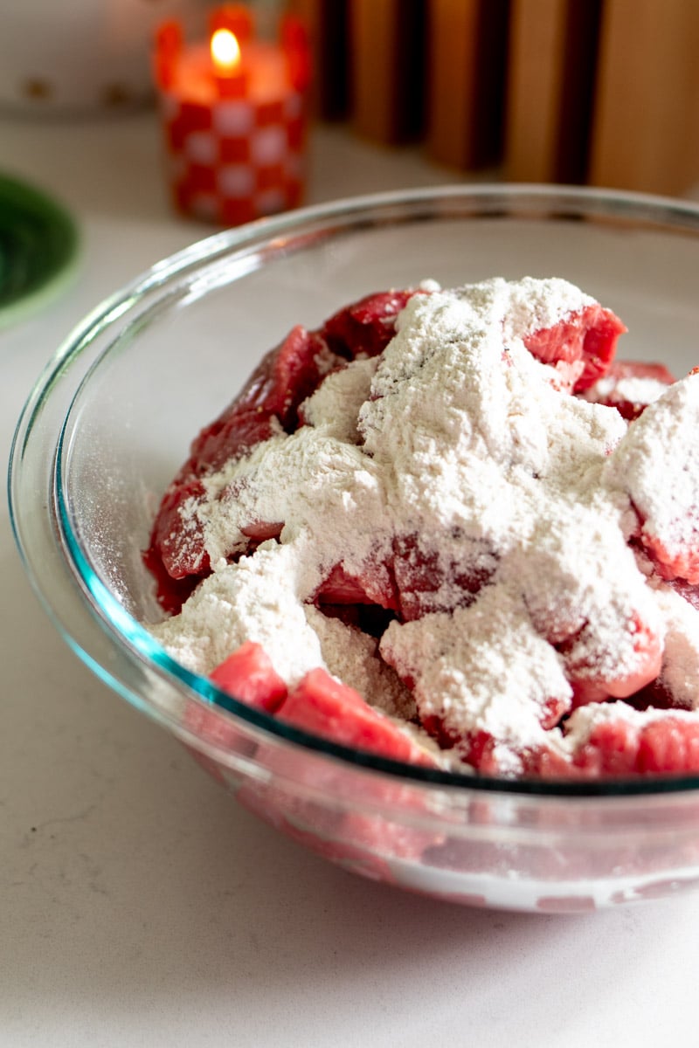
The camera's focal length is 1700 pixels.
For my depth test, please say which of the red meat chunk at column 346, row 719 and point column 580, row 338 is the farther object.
Point column 580, row 338

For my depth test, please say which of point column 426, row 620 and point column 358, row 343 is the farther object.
Point column 358, row 343

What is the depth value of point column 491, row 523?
49.1 centimeters

